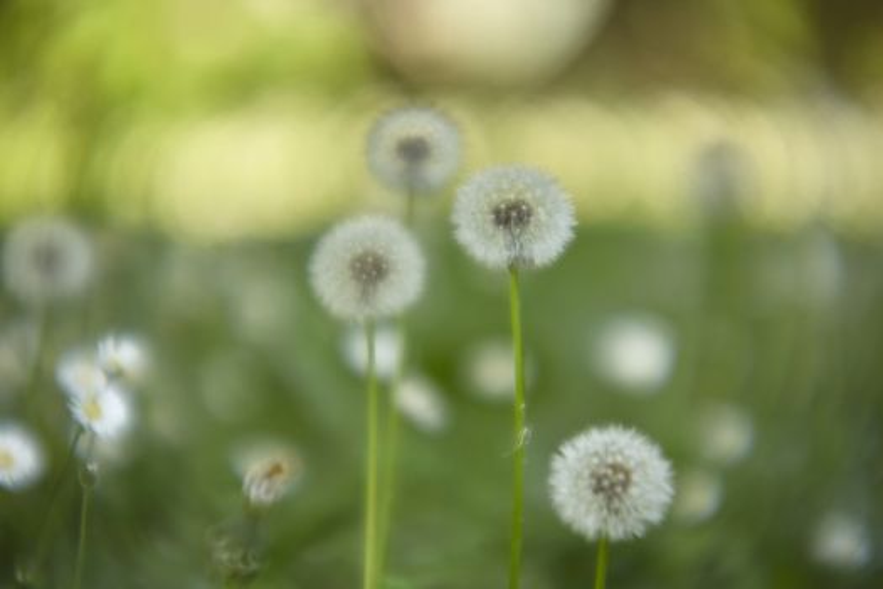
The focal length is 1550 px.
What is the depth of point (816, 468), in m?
0.842
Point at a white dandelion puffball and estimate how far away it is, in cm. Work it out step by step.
Pixel: (611, 483)
Endpoints: (549, 480), (671, 487)
Size in the image = sqrt((671 - 549)^2 + (487 - 480)^2) = 122 px
True size: about 4.5 cm
Distance from the camera = focal length * true size / size in the image = 1550 * 4.5 / 122 = 57.2 cm
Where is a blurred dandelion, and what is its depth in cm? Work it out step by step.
Pixel: (414, 150)
Endpoints: (369, 143), (460, 157)
Size in the image = sqrt((460 - 369)^2 + (157 - 143)^2) = 92 px
True size: about 4.0 cm
Distance from the camera = focal length * true size / size in the image = 1550 * 4.0 / 92 = 67.4 cm
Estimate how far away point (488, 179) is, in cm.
58.5
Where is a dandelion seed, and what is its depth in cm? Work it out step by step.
Pixel: (513, 217)
Endpoints: (454, 211), (574, 224)
Size in the image = sqrt((574 - 454)^2 + (224 - 211)^2) = 121 px
True size: about 4.5 cm
Distance from the camera = focal length * true size / size in the image = 1550 * 4.5 / 121 = 57.6 cm
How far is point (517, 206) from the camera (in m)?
0.587
